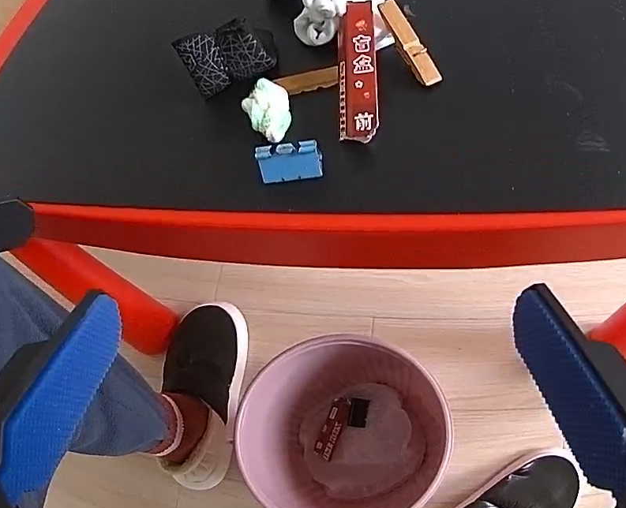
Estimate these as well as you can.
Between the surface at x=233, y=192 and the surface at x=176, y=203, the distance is 1.4 inches.
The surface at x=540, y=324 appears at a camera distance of 3.9 inches.
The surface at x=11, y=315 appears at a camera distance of 11.3 inches.
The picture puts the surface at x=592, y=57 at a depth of 9.7 inches.
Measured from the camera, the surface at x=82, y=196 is 11.2 inches away.
